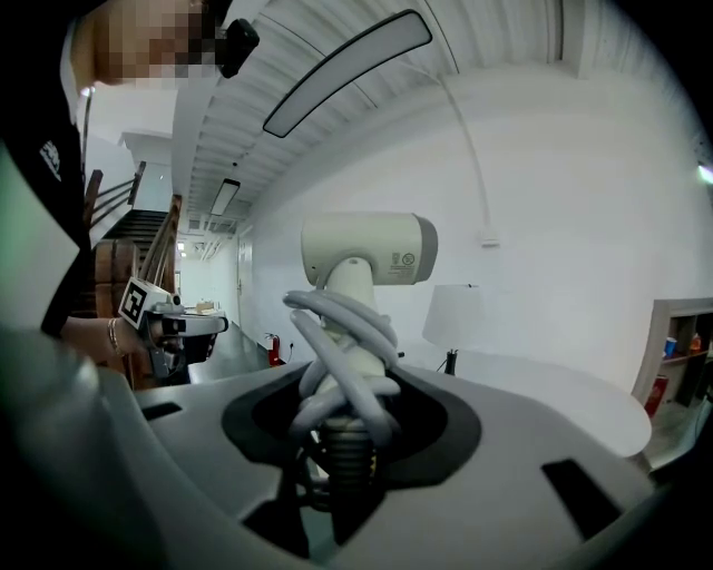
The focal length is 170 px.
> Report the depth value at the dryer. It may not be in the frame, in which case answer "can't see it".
13 cm
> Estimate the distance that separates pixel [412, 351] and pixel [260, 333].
235 cm
